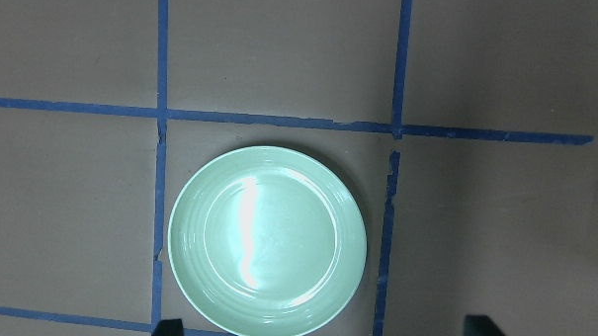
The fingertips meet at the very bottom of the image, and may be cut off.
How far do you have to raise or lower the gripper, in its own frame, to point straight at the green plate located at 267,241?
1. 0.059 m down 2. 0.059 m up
1.
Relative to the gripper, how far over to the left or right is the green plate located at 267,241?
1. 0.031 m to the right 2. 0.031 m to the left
2.
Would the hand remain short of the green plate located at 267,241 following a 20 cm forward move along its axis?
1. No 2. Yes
2.
